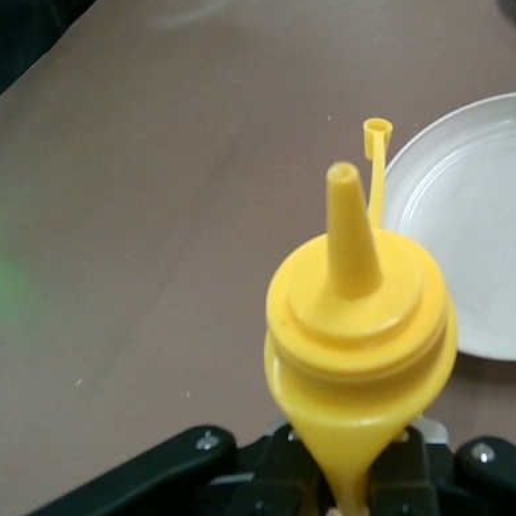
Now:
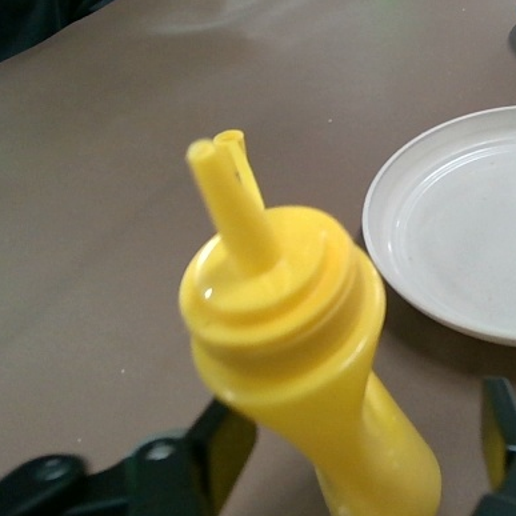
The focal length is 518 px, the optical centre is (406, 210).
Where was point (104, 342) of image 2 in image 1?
[170, 367]
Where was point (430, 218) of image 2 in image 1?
[428, 224]
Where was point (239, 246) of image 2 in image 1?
moved
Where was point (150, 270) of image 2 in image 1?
[194, 295]
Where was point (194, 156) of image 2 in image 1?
moved
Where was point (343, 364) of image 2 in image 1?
moved
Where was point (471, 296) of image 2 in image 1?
[468, 304]
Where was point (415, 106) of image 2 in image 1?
[408, 91]
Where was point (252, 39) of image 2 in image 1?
[245, 24]
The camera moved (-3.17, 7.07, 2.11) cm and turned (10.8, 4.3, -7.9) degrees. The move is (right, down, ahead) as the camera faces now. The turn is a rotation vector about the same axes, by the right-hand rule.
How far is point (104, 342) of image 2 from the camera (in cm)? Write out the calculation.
In image 1: (170, 367)
Lens distortion: small
Without the rotation = (170, 367) rotated by (-10.8, -4.3, 7.9) degrees = (72, 448)
Shift in y = 448 - 342 = 106 px
Pixels from centre = 448 - 210 = 238 px
Depth = (focal length * move down - pixels from centre * move ahead) / shift = (518 * 7.07 - 238 * 2.11) / 106 = (3662.26 - 502.18) / 106 = 3160.08 / 106 = 29.8 cm
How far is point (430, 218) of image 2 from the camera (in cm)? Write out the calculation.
In image 1: (428, 224)
Lens distortion: small
Without the rotation = (428, 224) rotated by (-10.8, -4.3, 7.9) degrees = (380, 323)
Shift in y = 323 - 218 = 105 px
Pixels from centre = 323 - 210 = 113 px
Depth = (focal length * move down - pixels from centre * move ahead) / shift = (518 * 7.07 - 113 * 2.11) / 105 = (3662.26 - 238.43) / 105 = 3423.83 / 105 = 32.6 cm
